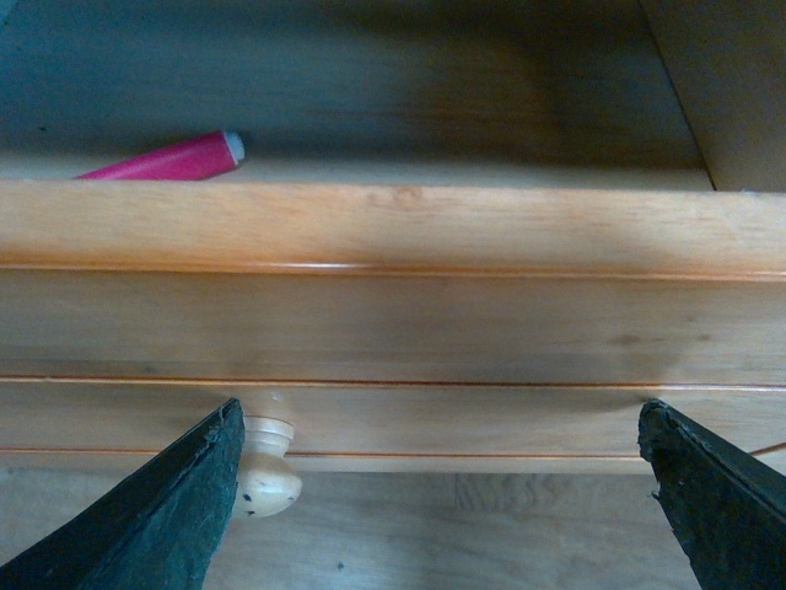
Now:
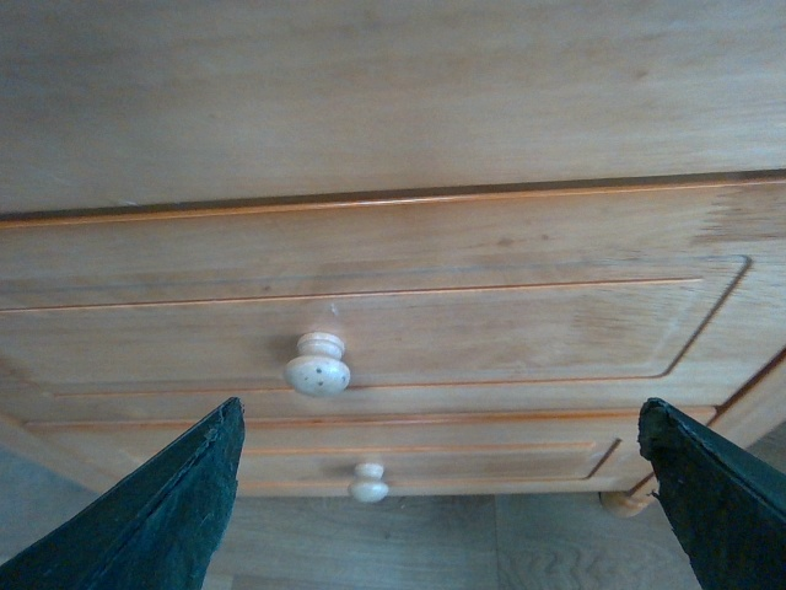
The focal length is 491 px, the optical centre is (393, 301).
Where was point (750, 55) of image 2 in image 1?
out of view
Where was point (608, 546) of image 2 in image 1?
hidden
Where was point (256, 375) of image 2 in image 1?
hidden
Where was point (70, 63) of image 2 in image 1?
out of view
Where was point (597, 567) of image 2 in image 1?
[551, 478]
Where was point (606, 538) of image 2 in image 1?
hidden
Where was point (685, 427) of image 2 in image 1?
on the gripper
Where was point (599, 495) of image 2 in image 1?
hidden
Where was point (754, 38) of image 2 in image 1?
out of view
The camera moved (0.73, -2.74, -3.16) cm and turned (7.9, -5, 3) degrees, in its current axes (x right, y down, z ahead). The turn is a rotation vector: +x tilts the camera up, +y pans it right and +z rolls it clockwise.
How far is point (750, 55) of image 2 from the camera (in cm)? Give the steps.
Same point in image 1: out of view, so can't triangulate
Depth by eye: about 9.6 cm
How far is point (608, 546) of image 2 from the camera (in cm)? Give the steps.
Same point in image 1: hidden, so can't triangulate
Depth by eye: about 43.1 cm
